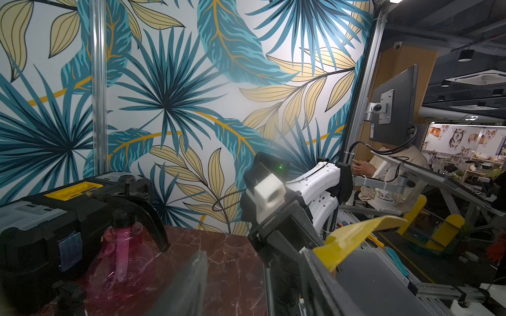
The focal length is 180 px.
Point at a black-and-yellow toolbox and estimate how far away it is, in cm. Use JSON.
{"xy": [55, 223], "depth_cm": 41.0}
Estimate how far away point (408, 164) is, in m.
0.66
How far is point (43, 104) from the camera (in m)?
0.54
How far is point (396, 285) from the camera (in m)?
0.63
